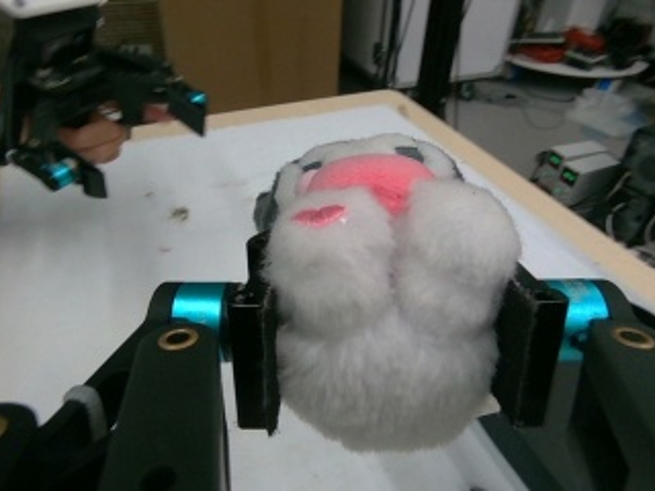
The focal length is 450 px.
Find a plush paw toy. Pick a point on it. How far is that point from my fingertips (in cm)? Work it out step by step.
Where the fingertips would meet: at (364, 270), depth ≈ 11.2 cm
Plush paw toy: at (394, 248), depth ≈ 8.3 cm
Forward = object depth - fingertip depth = 8.3 - 11.2 = -2.9 cm
Right of the fingertips ≈ 0.3 cm
Down from the fingertips ≈ -0.6 cm
Distance = sqrt(forward^2 + right^2 + down^2) = sqrt((-2.9)^2 + 0.3^2 + (-0.6)^2) = 3.0 cm
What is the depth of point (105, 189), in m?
0.278
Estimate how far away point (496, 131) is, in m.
2.145
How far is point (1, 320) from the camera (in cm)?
33.6
